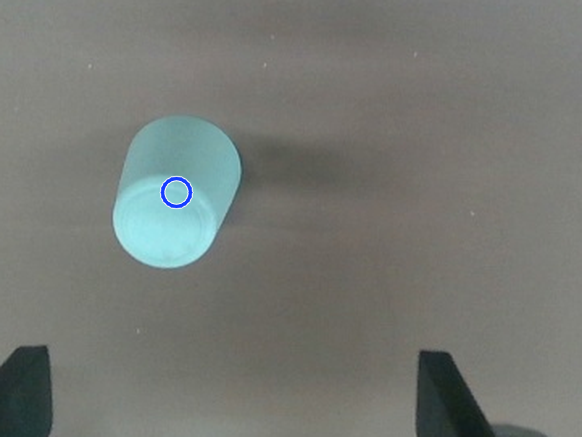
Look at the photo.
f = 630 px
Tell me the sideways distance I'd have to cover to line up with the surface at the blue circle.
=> 4.3 centimetres to the left
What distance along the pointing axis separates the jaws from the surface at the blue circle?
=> ~17.2 centimetres
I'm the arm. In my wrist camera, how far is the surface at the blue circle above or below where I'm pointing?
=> 1.1 centimetres up
